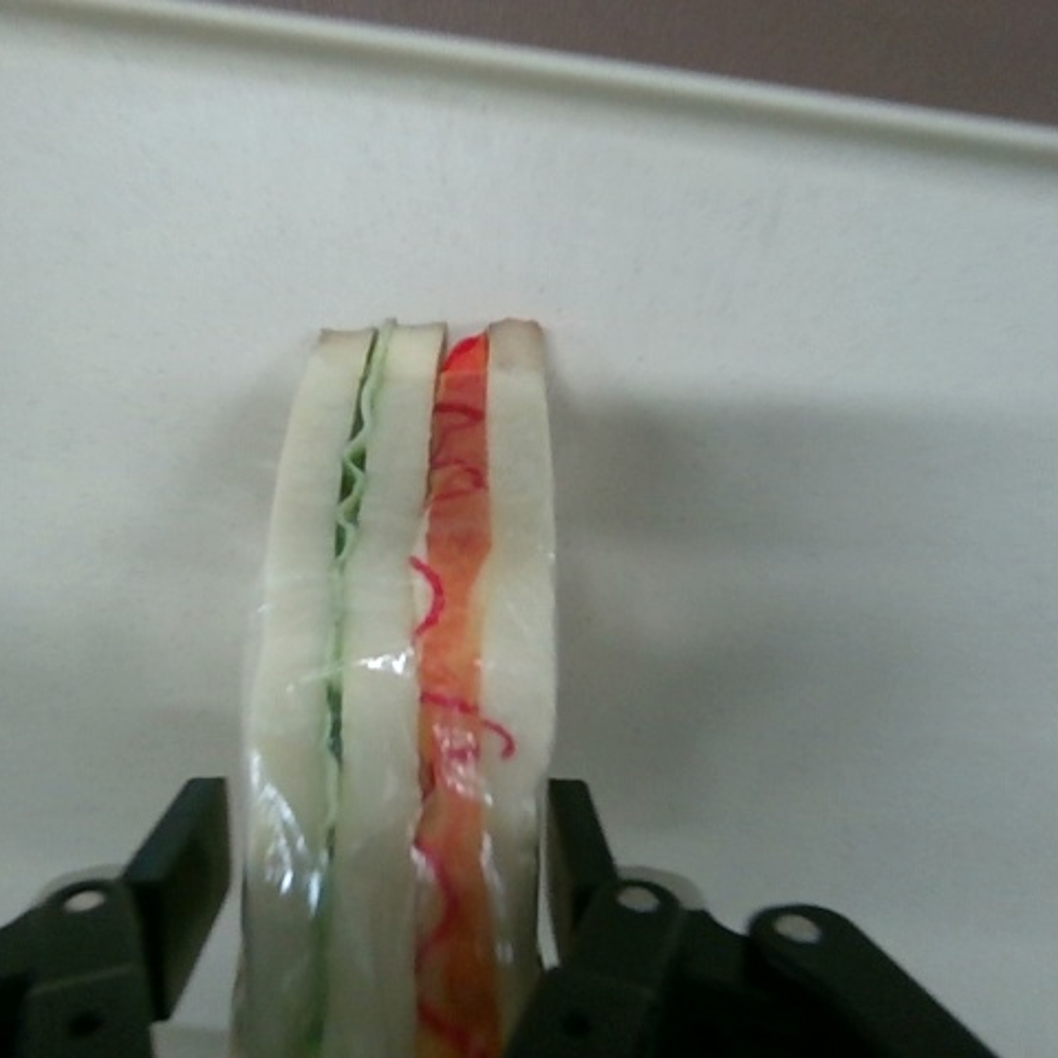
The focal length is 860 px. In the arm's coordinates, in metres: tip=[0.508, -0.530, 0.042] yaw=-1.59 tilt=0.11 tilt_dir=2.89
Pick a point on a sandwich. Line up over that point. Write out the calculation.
Sandwich: pixel (404, 662)
Where the gripper would land: (392, 814)
Gap right in the picture ≈ 0.005 m
Gap up in the picture ≈ 0.040 m
Picture right, in the arm's axes = (cos(yaw), sin(yaw)) = (cos(-1.59), sin(-1.59)) = (-0.019, -1.000)
Picture up, in the arm's axes = (-sin(yaw), cos(yaw)) = (1.000, -0.019)
Move = gap right × picture right + gap up × picture up = 0.005 × (-0.019, -1.000) + 0.040 × (1.000, -0.019) = (0.040, -0.006) m
New position = tip + move = (0.508, -0.530) + (0.040, -0.006) = (0.548, -0.536) m
Distance to move = √(0.040² + (-0.006)²) = 0.040 m
Lined up before moving (within 0.02 m)? 0.040 ≥ 0.02, so no
